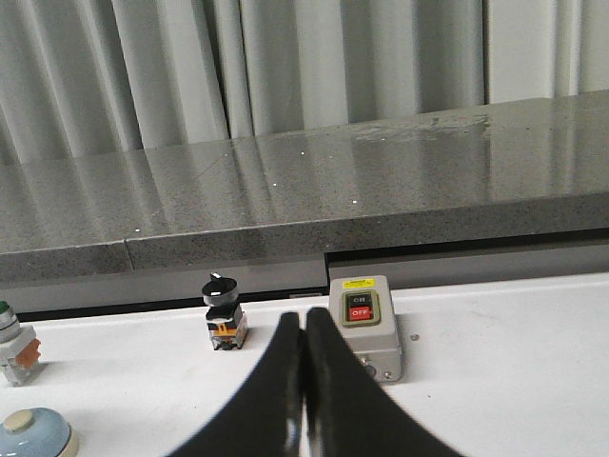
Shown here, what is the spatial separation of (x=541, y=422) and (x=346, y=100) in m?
0.857

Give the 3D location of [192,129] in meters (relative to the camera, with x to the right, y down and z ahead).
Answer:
(-0.264, -0.212, 1.140)

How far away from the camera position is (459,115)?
3.205ft

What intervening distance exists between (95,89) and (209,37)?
1.038ft

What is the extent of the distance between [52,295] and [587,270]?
2.009ft

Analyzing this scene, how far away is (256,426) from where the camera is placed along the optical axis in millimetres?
67

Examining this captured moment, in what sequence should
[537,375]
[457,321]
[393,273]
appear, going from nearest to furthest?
[537,375]
[457,321]
[393,273]

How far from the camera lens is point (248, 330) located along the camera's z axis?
494mm

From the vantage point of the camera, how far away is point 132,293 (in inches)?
22.28

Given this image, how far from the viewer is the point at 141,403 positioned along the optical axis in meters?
0.413

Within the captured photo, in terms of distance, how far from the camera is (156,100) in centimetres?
112.9

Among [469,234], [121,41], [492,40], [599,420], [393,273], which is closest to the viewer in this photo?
[599,420]

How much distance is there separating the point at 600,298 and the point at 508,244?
0.096 metres

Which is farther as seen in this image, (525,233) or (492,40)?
(492,40)

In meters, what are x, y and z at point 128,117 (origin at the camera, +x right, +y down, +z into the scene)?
(-0.420, -0.243, 1.148)

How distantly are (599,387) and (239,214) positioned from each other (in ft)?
1.268

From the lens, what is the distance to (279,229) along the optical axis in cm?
50.9

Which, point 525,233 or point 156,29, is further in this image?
point 156,29

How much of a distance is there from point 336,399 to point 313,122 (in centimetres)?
110.0

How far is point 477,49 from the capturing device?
1016 millimetres

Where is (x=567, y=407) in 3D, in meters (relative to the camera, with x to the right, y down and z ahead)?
(0.191, 0.137, 0.339)

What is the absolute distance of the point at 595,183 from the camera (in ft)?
1.604

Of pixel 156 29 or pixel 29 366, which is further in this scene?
pixel 156 29
